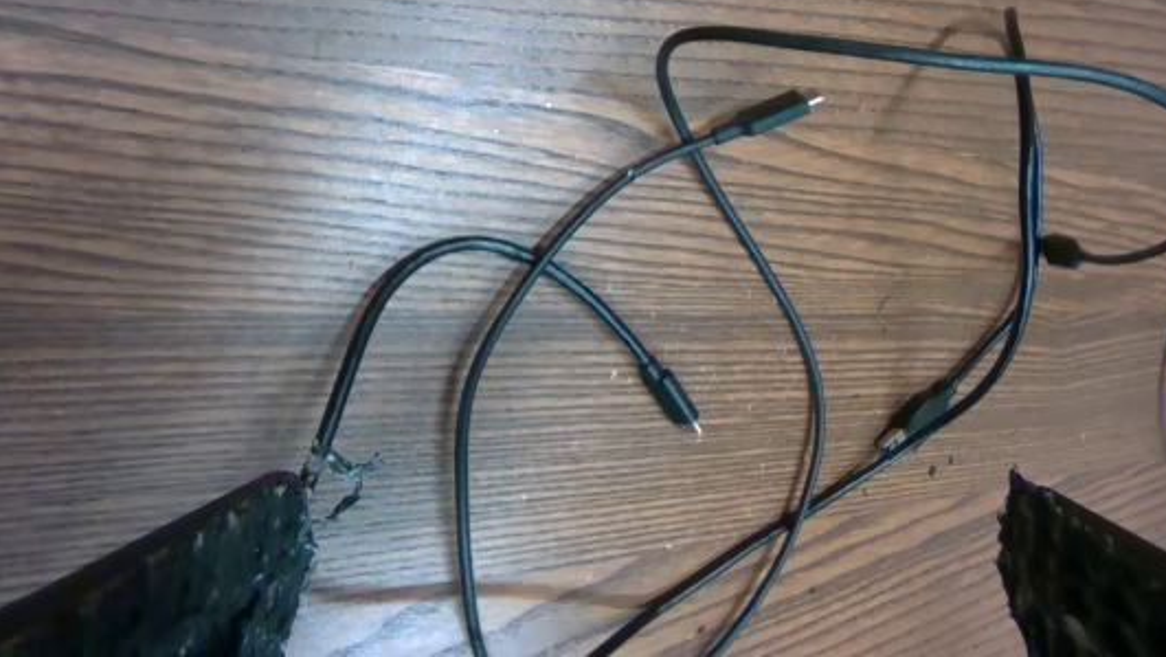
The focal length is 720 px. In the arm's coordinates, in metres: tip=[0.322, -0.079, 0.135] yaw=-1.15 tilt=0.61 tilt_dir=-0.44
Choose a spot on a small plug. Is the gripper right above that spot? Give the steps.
Small plug: at (659, 383)
Going straight down, the gripper lands at: (443, 336)
Gap right in the picture ≈ 0.074 m
Gap up in the picture ≈ -0.022 m
Picture right, in the arm's axes = (cos(yaw), sin(yaw)) = (cos(-1.15), sin(-1.15)) = (0.408, -0.913)
Picture up, in the arm's axes = (-sin(yaw), cos(yaw)) = (0.913, 0.408)
Move = gap right × picture right + gap up × picture up = 0.074 × (0.408, -0.913) + (-0.022) × (0.913, 0.408) = (0.010, -0.077) m
Target = tip + move = (0.322, -0.079) + (0.010, -0.077) = (0.332, -0.156) m
Length of the move = √(0.010² + (-0.077)²) = 0.078 m
Lined up (within 0.02 m)? 0.078 ≥ 0.02, so no
